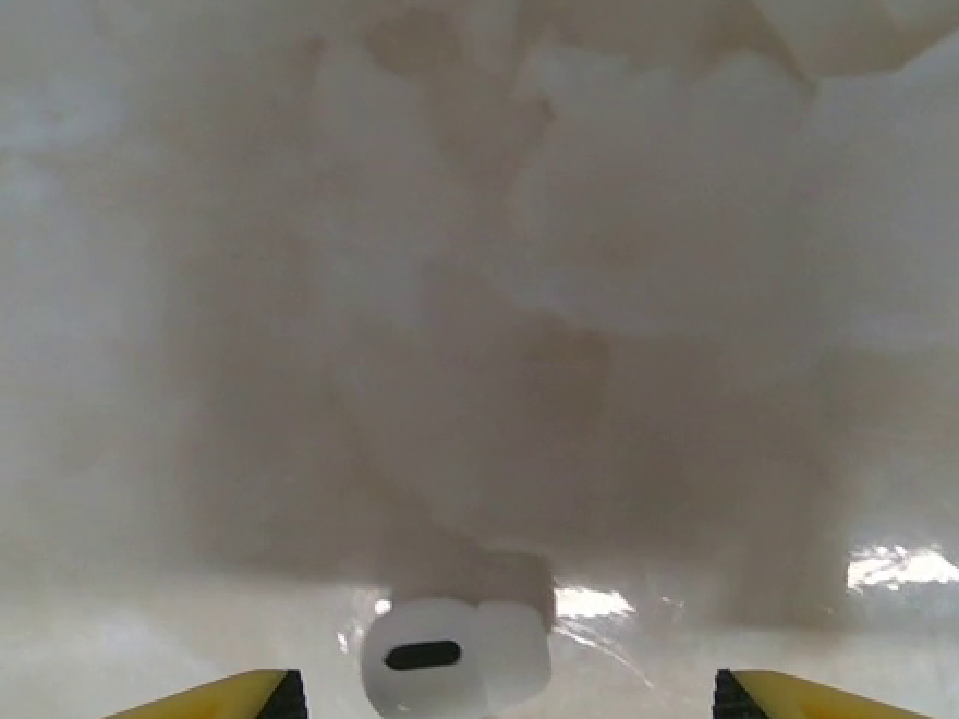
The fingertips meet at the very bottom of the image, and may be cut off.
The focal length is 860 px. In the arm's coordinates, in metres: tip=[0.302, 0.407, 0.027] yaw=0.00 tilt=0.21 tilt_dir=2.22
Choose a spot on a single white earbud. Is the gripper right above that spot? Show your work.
Single white earbud: pixel (445, 669)
Spot straight below the gripper: (518, 676)
Error right in the image ~ -0.008 m
Error up in the image ~ 0.003 m
Image right, in the arm's axes = (cos(yaw), sin(yaw)) = (cos(0.00), sin(0.00)) = (1.000, 0.000)
Image up, in the arm's axes = (-sin(yaw), cos(yaw)) = (0.000, 1.000)
Move = error right * image right + error up * image up = -0.008 * (1.000, 0.000) + 0.003 * (0.000, 1.000) = (-0.008, 0.003) m
Target = tip + move = (0.302, 0.407) + (-0.008, 0.003) = (0.294, 0.410) m
Distance to move = sqrt((-0.008)**2 + 0.003**2) = 0.009 m
Lined up (within 0.02 m)? 0.009 < 0.02, so yes
